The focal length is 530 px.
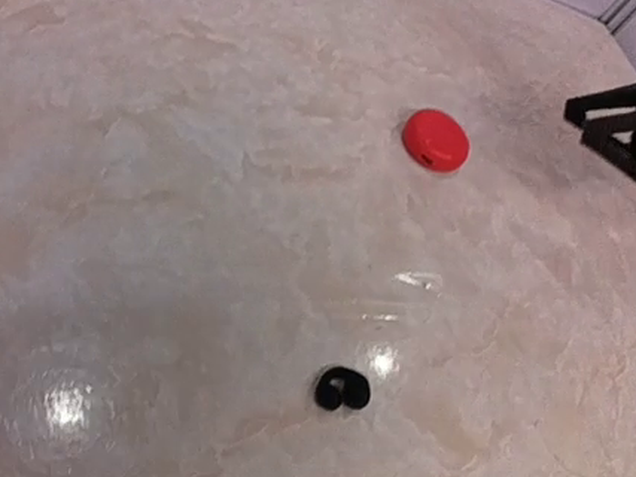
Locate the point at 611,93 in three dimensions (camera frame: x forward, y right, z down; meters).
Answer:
(0.301, 0.193, -0.096)

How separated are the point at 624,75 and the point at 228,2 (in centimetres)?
57.9

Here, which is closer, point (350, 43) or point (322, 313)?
point (322, 313)

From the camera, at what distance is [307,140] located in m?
0.330

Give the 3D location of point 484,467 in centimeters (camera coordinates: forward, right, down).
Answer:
(26.9, 9.7, 12.7)

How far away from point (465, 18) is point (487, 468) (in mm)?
430

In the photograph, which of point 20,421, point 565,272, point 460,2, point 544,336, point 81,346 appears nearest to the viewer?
point 20,421

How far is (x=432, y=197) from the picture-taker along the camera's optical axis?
1.147 feet

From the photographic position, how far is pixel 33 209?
239mm

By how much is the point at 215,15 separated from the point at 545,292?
12.22 inches

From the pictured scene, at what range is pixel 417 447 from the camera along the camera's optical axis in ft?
0.851

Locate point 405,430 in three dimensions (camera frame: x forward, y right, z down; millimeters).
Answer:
(262, 47, 100)

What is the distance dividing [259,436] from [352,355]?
0.067m

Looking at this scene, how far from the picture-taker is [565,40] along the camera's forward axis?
0.597 meters

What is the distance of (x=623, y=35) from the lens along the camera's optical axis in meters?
0.758

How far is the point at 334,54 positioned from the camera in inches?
15.15

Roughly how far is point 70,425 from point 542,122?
45.7 centimetres

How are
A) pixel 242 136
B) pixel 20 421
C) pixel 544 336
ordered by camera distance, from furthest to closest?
pixel 544 336
pixel 242 136
pixel 20 421

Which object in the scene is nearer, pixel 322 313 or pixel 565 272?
pixel 322 313

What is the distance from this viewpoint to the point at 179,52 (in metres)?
0.327

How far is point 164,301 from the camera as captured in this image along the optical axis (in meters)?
0.245

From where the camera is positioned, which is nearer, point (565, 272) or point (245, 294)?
point (245, 294)

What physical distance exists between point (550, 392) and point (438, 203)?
14.6 centimetres
